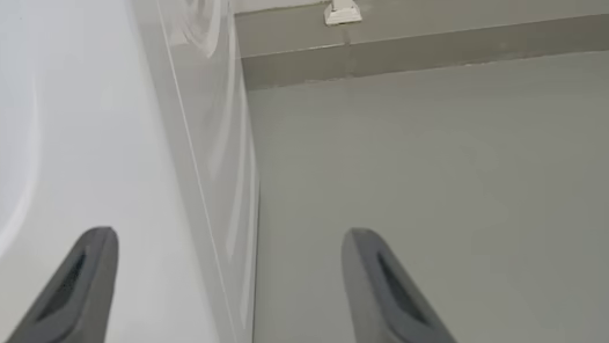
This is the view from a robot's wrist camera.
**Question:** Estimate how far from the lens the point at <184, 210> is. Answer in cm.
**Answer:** approx. 35.8 centimetres

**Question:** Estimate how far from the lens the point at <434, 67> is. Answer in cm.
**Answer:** approx. 107.9 centimetres

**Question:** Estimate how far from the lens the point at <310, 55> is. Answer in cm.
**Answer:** approx. 106.0 centimetres

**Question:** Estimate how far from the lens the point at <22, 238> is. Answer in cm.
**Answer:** approx. 36.4 centimetres

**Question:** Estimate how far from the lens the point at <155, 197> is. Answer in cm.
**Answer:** approx. 34.6 centimetres

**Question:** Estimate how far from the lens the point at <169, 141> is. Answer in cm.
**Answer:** approx. 32.8 centimetres

